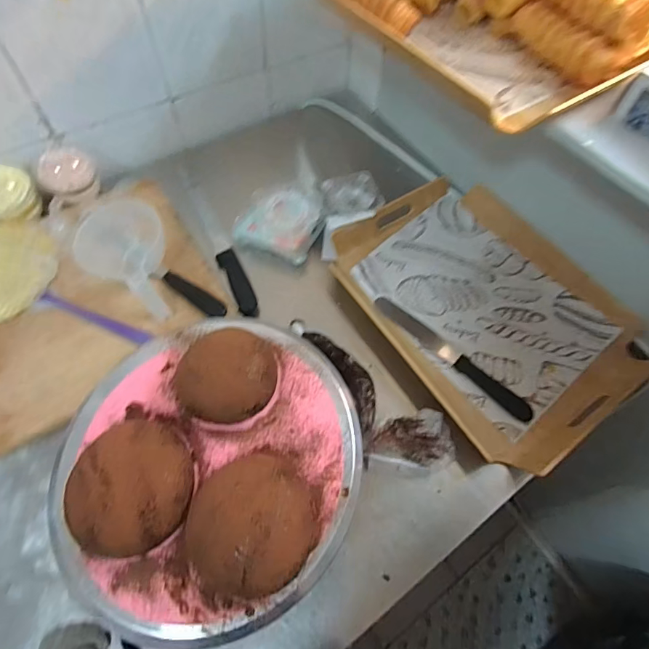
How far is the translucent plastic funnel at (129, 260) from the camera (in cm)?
64.2
